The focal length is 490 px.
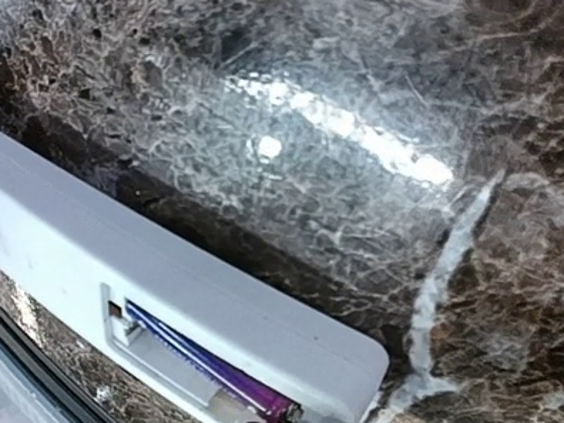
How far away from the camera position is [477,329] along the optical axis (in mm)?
81

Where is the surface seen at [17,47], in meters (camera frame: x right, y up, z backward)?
(-0.076, 0.046, -0.120)

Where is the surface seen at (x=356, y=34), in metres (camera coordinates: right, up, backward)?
(0.011, 0.027, -0.070)

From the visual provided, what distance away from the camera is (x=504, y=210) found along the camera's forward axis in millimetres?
70

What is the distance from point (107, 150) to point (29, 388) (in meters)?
0.214

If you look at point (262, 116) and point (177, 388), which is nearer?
point (262, 116)

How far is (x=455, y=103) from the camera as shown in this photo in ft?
0.220

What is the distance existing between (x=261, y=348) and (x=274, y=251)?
0.021 metres

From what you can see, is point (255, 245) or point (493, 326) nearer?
point (493, 326)

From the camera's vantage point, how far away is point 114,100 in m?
0.106

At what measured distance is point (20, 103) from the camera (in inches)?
5.12

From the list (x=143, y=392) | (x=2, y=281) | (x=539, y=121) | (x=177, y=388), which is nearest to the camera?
(x=539, y=121)

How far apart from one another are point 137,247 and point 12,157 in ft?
0.165

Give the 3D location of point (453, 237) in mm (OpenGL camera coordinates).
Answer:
(28, -4, -76)

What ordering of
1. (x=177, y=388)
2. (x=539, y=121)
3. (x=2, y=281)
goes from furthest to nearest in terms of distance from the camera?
(x=2, y=281), (x=177, y=388), (x=539, y=121)

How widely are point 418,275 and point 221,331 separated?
37 millimetres

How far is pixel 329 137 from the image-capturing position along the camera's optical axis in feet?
0.265

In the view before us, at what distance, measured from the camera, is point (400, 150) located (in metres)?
0.075

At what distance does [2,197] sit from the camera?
0.362 feet

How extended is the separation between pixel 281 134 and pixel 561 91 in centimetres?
4.8

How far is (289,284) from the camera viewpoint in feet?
0.332

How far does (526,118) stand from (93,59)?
0.092 m
